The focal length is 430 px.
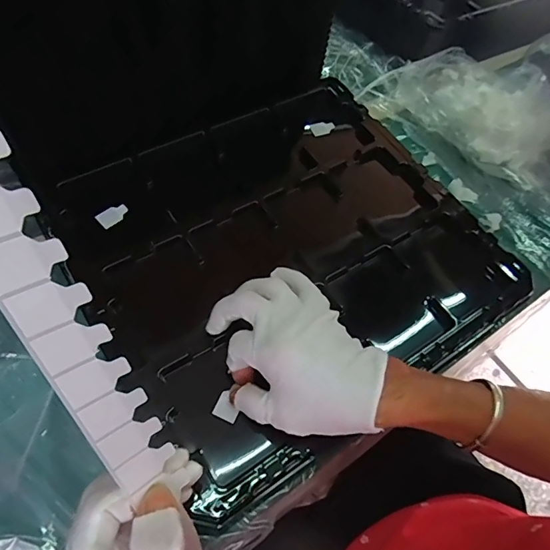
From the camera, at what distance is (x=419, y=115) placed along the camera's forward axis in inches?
22.88

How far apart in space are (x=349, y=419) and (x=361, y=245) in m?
0.185

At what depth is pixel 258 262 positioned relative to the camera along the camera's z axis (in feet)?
1.301

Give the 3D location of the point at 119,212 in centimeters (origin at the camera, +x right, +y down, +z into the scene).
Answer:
(-14.8, -6.0, 40.8)

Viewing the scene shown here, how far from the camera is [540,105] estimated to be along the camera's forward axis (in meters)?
0.538

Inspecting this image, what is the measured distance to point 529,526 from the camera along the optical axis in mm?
285

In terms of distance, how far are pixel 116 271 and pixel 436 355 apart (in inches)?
11.26

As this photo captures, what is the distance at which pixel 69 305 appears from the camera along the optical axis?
0.560 ft

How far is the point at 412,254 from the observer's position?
424 mm

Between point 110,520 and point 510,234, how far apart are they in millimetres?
499

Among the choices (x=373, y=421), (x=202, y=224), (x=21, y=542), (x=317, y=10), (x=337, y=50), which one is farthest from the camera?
(x=337, y=50)

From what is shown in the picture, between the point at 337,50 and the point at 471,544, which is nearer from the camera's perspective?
the point at 471,544

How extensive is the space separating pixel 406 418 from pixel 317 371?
0.066 metres

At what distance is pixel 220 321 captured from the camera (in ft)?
1.111

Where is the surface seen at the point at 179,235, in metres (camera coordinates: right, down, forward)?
(-0.087, -0.036, 0.393)

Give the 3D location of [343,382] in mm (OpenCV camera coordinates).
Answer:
(45, 71, 285)

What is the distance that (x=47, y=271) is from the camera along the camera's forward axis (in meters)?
0.162

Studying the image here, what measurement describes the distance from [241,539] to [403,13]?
0.672m

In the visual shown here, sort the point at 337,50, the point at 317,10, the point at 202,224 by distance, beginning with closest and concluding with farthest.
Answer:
the point at 202,224
the point at 317,10
the point at 337,50

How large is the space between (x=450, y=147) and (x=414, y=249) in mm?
218

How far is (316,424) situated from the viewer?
0.957 ft

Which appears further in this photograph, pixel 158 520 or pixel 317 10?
pixel 317 10

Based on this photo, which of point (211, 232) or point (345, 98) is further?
point (345, 98)
